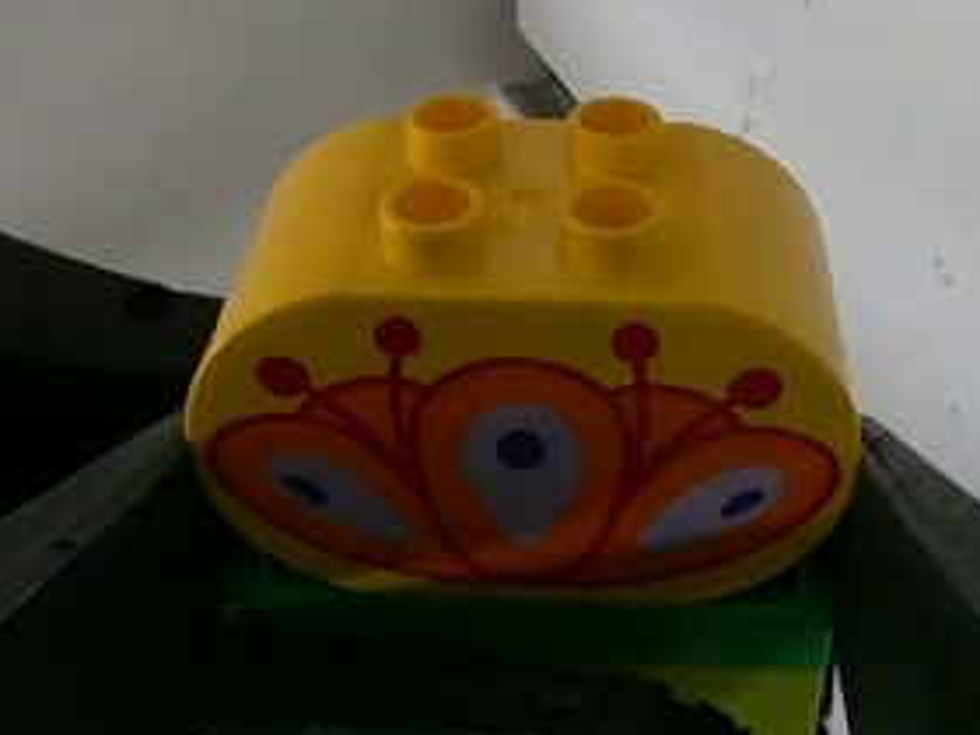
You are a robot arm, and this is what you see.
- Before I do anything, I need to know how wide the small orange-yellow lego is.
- 5.4 cm
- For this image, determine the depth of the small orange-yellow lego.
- 11.6 cm
